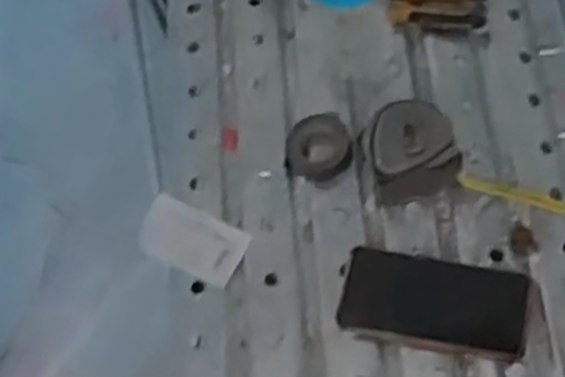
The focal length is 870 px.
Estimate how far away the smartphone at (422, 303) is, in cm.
75.4
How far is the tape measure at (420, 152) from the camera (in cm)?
81.1
